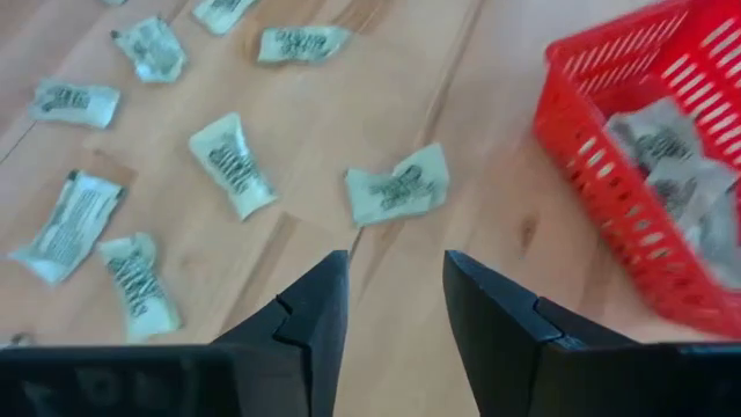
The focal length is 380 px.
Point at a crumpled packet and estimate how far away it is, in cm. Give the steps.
Pixel: (396, 191)
Edges: (350, 202), (447, 173)
Size in the image = sqrt((447 - 350)^2 + (202 - 173)^2) = 101 px
True size ≈ 5.4 cm
Distance from the camera = focal length * true size / size in the image = 380 * 5.4 / 101 = 20.3 cm
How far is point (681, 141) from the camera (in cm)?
18.6
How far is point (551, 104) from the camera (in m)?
0.189
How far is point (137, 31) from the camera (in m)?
0.242
